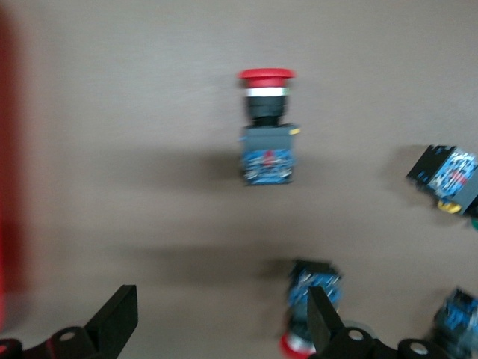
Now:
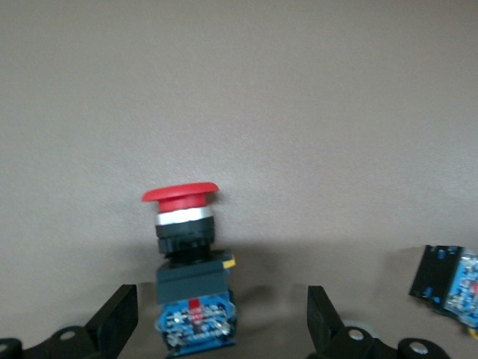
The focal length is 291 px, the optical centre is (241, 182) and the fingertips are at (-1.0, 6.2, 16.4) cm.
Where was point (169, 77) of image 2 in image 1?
out of view
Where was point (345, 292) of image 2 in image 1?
[363, 168]
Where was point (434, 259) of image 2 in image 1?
[432, 154]
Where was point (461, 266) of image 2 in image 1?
[450, 159]
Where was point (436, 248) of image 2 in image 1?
[436, 147]
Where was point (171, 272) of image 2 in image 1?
[256, 130]
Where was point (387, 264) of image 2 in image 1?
[397, 154]
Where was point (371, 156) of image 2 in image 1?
[410, 69]
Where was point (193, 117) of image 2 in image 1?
[278, 11]
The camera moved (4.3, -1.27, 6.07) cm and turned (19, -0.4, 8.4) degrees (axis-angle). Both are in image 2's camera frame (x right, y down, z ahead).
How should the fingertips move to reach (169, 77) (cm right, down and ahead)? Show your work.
Same point in image 1: out of view, so can't triangulate
Estimated depth ≈ 17.5 cm
Right of the camera = (x - centre x) × depth / focal length = (169 - 241) × 17.5 / 291 = -4.3 cm
Down from the camera = (y - centre y) × depth / focal length = (77 - 182) × 17.5 / 291 = -6.3 cm
From the fingertips = (right, down, depth) - fingertips = (-4.3, -6.3, 17.5) - (-1.0, 6.2, 16.4) = (-3.3, -12.5, 1.1) cm
Between the fingers? no
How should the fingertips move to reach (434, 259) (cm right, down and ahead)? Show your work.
Same point in image 1: (432, 154)
Lens distortion: small
With the camera's turn undone = (432, 154) rotated by (-19, 0.4, -8.4) degrees = (437, 223)
Shift in y = 223 - 259 = -36 px
Pixels from centre = 223 - 182 = 41 px
Depth = (focal length × move down - pixels from centre × move ahead) / shift = (291 × (-1.27) - 41 × 6.07) / (-36) = (-369.57 - 248.87) / (-36) = -618.44 / (-36) = 17.2 cm
Right of the camera ≈ 11.6 cm
Down from the camera ≈ 4.6 cm
From the fingertips = (right, down, depth) - fingertips = (11.6, 4.6, 17.2) - (-1.0, 6.2, 16.4) = (12.6, -1.6, 0.8) cm
Between the fingers? no
